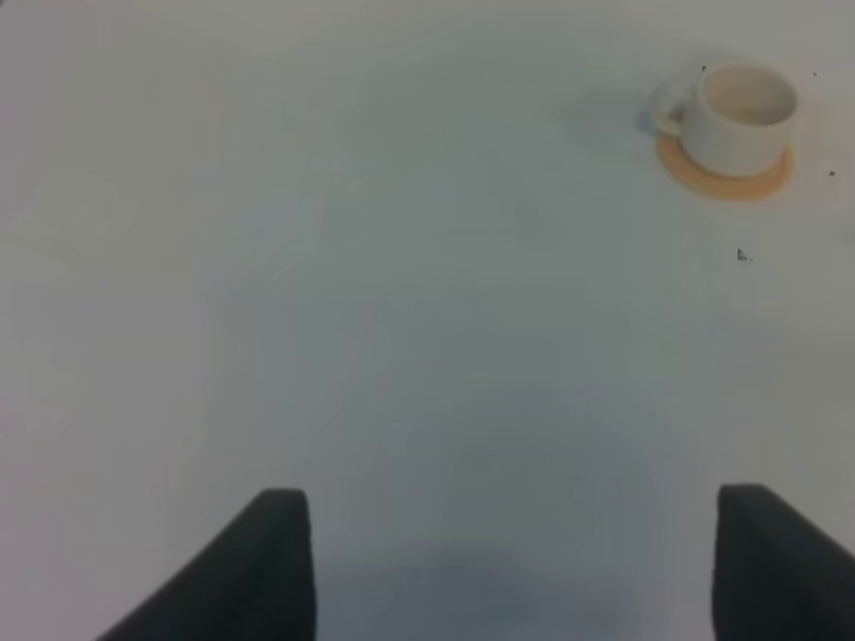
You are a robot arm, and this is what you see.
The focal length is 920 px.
Would the round orange coaster seen at x=686, y=169 remain out ahead of the end effector after it moves 7 inches forward? (yes/no) -> Yes
How far forward must the end effector still travel before its fingertips draw level with the small white cylindrical teacup seen at x=733, y=122? Use inches. Reply in plain English. -> 14.0 inches from the fingertips.
How far do the fingertips need to slide left or right to match up with the small white cylindrical teacup seen at x=733, y=122? Use inches. Reply in plain English. -> I'd say 4.6 inches right.
Relative to my fingertips, how far to the side is the round orange coaster seen at x=686, y=169? Use inches. Reply in plain English. -> Estimate: 4.0 inches right.
